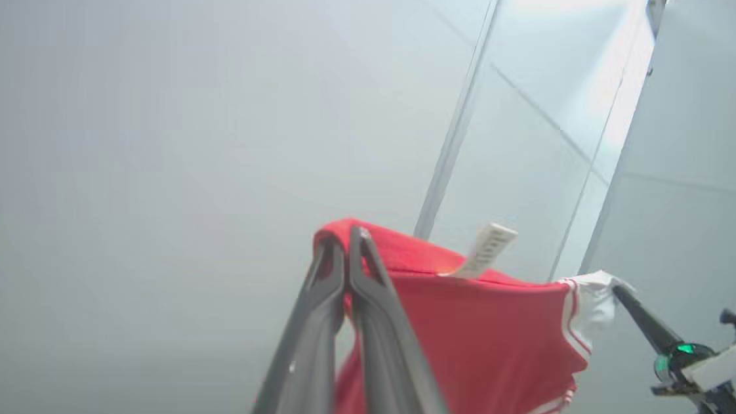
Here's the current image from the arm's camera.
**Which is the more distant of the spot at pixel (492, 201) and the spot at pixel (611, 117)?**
The spot at pixel (611, 117).

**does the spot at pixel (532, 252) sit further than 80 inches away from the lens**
No.

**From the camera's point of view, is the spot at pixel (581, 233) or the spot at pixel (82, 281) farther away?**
The spot at pixel (581, 233).

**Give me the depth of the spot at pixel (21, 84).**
13.6 inches.

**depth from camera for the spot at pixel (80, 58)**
14.8 inches.

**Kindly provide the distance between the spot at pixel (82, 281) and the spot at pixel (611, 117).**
67.5 inches.

